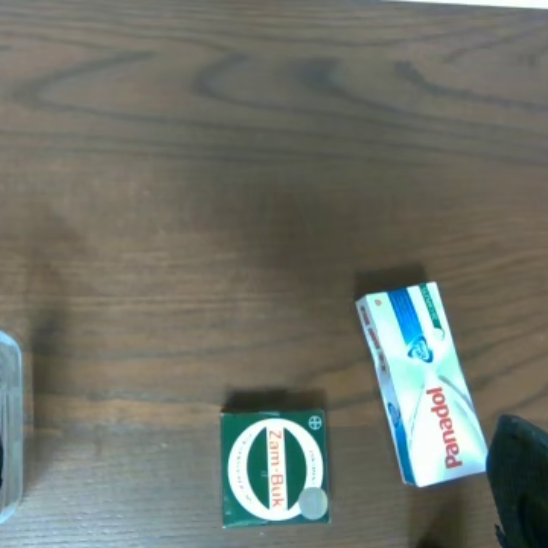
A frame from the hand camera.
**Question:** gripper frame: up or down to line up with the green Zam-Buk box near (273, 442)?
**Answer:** Down.

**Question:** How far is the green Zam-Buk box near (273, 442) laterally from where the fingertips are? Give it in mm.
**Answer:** Right: 16 mm.

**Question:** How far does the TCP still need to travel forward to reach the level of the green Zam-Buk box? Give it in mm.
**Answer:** About 151 mm.

